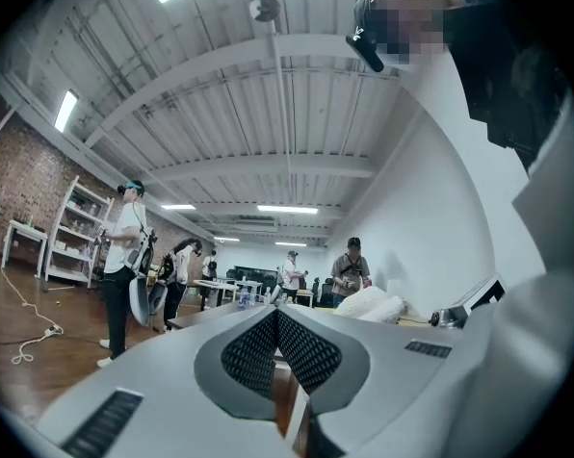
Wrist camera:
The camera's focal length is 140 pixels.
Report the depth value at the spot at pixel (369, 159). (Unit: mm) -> It's about 2098 mm away.
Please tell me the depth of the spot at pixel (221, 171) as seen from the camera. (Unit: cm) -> 230 cm.
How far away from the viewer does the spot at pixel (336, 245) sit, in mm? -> 4447 mm.
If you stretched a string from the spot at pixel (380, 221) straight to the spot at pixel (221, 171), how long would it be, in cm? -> Estimated: 278 cm.
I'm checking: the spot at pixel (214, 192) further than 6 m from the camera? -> No
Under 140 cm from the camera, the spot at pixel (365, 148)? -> No
